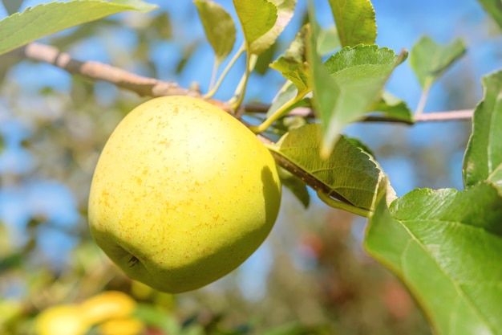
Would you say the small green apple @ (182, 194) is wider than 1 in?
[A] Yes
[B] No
[A]
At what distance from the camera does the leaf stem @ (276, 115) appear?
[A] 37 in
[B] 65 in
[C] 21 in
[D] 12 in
[D]
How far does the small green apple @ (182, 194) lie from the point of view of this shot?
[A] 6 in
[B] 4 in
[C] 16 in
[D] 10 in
[D]
